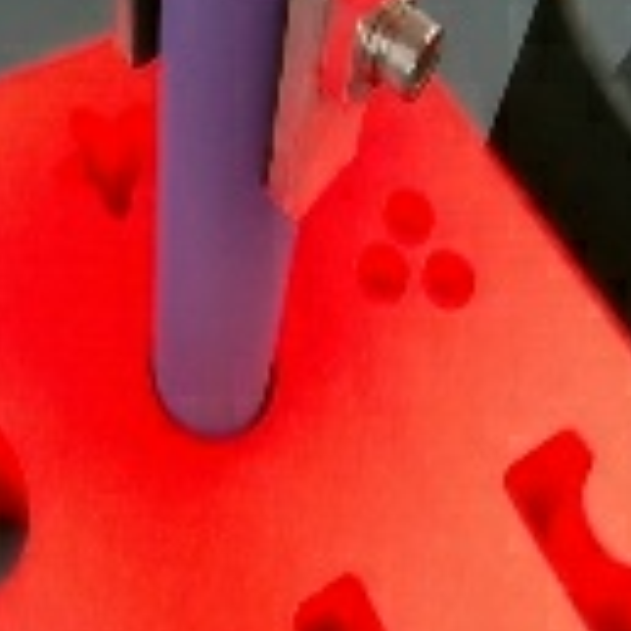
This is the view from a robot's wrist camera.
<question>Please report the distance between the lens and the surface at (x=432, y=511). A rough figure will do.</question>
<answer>21 centimetres</answer>
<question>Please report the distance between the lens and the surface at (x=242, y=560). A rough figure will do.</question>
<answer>19 centimetres</answer>
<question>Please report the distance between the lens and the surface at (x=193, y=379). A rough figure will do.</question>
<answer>19 centimetres</answer>
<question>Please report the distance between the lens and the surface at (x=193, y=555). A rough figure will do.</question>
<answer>19 centimetres</answer>
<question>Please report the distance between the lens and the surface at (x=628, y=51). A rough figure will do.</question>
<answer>36 centimetres</answer>
